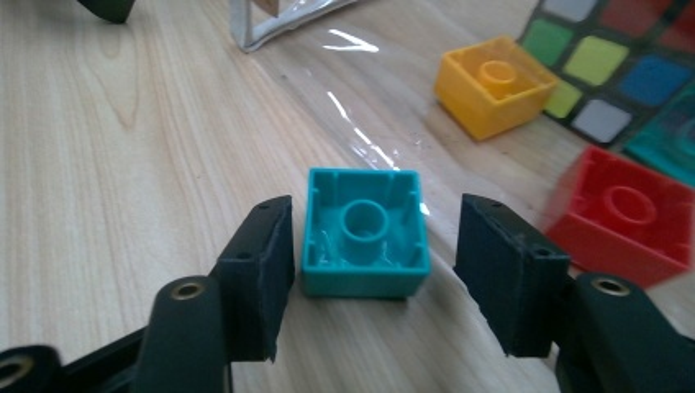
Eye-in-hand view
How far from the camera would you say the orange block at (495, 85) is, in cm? 13.0 cm
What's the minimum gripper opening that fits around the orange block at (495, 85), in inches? 1.5 in
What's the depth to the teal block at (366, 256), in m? 0.089 m
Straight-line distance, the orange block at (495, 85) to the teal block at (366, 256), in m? 0.085 m
